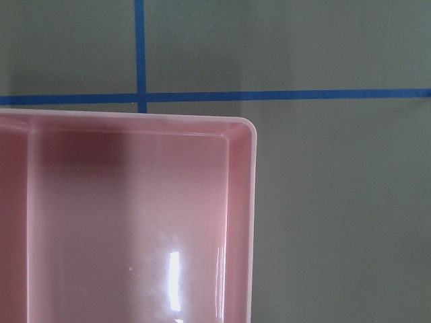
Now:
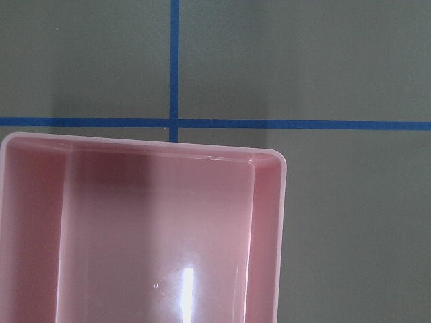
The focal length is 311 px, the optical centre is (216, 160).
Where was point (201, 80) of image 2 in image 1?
[170, 50]
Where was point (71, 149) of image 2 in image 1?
[33, 128]
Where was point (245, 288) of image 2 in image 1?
[224, 267]
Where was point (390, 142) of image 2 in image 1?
[370, 111]
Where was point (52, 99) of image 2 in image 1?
[9, 76]
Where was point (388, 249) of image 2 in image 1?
[369, 221]
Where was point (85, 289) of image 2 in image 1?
[57, 275]
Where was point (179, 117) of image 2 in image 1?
[147, 91]
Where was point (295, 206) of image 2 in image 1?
[273, 180]
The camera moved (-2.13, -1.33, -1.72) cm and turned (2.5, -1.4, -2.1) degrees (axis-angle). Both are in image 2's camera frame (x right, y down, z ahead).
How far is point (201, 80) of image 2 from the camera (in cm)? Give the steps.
Match in image 1: (170, 50)
Lens distortion: small
With the camera's turn undone = (170, 50) rotated by (-2.5, 1.4, 2.1) degrees = (182, 64)
Disparity in x = 182 - 201 = -19 px
Pixels from centre = 182 - 216 = -34 px
Depth = (focal length * move right - pixels from centre * move ahead) / disparity = (311 * (-2.13) - (-34) * (-1.72)) / (-19) = (-662.43 - 58.48) / (-19) = -720.91 / (-19) = 37.9 cm
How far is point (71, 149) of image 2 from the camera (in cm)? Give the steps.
Match in image 1: (33, 128)
Lens distortion: small
With the camera's turn undone = (33, 128) rotated by (-2.5, 1.4, 2.1) degrees = (45, 136)
Disparity in x = 45 - 71 = -26 px
Pixels from centre = 45 - 216 = -171 px
Depth = (focal length * move right - pixels from centre * move ahead) / disparity = (311 * (-2.13) - (-171) * (-1.72)) / (-26) = (-662.43 - 294.12) / (-26) = -956.55 / (-26) = 36.8 cm
